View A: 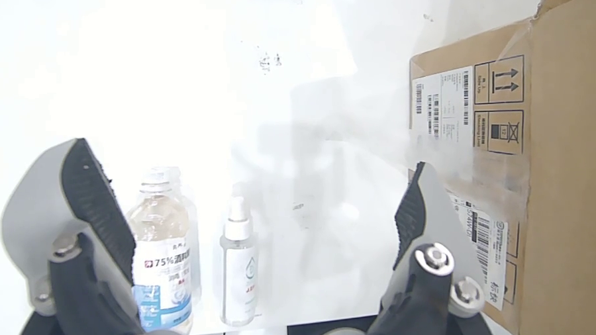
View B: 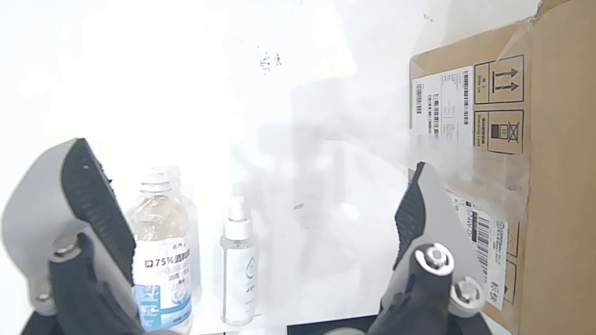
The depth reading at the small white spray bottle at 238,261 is 33.2 cm.
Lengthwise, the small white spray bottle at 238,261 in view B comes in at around 15.3 cm.
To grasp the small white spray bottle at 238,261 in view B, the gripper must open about 3.6 cm.
